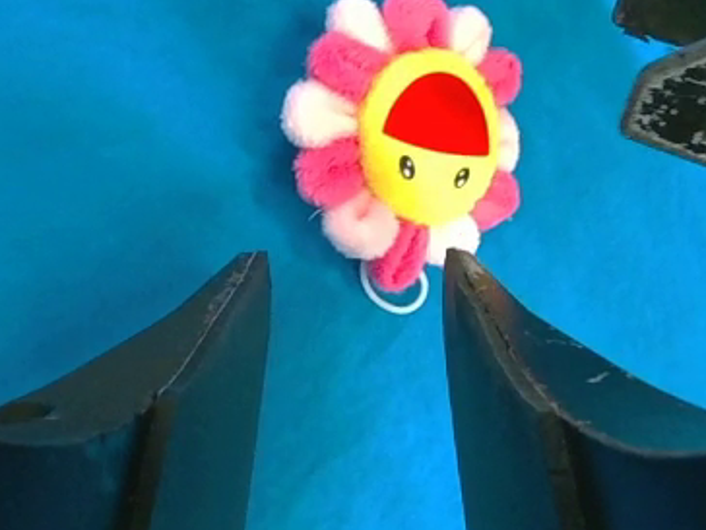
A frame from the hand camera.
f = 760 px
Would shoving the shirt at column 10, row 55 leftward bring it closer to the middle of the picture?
no
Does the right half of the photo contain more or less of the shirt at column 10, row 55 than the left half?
less
